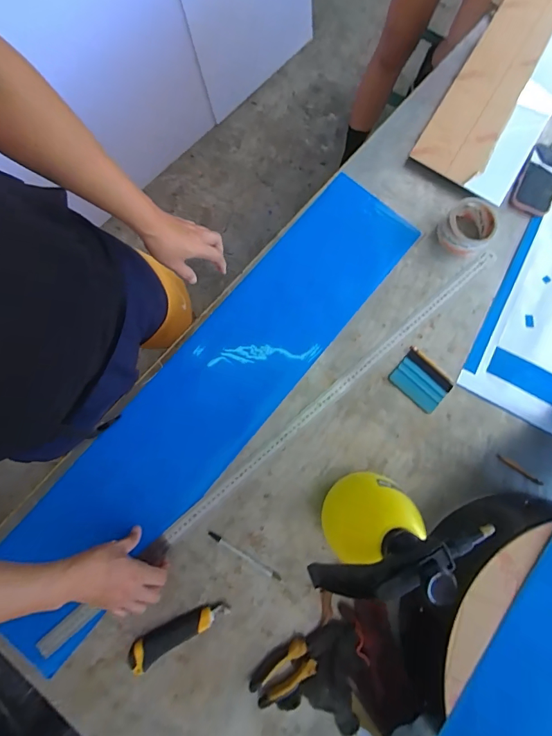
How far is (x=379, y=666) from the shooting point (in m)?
0.633

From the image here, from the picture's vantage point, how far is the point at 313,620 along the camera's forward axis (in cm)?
67.0

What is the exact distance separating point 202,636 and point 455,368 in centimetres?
61.0

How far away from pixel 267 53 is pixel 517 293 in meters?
1.417

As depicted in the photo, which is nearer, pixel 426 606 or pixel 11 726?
pixel 426 606

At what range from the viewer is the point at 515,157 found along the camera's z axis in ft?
6.807

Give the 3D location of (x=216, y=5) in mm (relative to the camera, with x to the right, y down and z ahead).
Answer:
(-204, -1241, 1274)

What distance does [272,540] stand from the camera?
0.672 m

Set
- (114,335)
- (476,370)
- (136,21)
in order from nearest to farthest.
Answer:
(114,335) < (476,370) < (136,21)

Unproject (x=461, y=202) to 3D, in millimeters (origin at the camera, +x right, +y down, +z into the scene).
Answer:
(348, -312, 727)

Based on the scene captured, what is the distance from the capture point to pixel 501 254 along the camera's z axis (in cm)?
76.0

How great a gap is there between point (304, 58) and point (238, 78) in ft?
1.104

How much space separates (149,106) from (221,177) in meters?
0.342

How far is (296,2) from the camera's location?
144.4 cm

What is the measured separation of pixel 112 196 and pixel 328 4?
184.9cm

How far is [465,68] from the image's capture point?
30.75 inches

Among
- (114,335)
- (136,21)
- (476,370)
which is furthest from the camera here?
(136,21)

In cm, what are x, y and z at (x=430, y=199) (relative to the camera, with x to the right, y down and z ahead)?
(30.9, -33.8, 77.2)

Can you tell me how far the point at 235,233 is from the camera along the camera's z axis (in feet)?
4.856

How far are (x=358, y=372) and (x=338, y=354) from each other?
1.86 inches

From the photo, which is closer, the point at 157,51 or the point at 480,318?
the point at 480,318

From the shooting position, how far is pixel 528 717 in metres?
0.623
